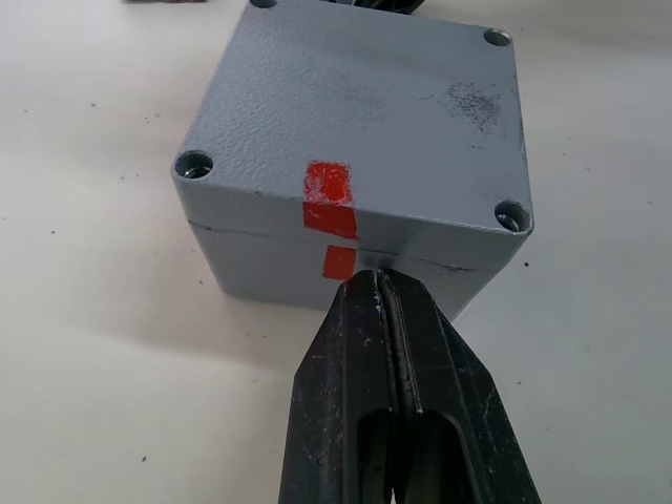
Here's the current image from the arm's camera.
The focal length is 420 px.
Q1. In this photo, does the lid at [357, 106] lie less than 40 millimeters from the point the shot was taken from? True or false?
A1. false

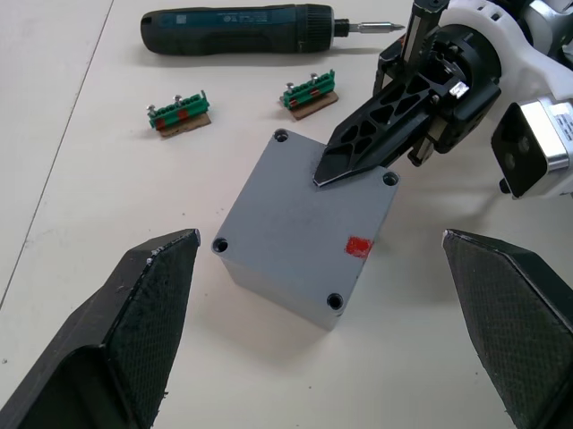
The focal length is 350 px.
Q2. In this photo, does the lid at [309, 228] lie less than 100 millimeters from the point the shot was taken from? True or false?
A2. false

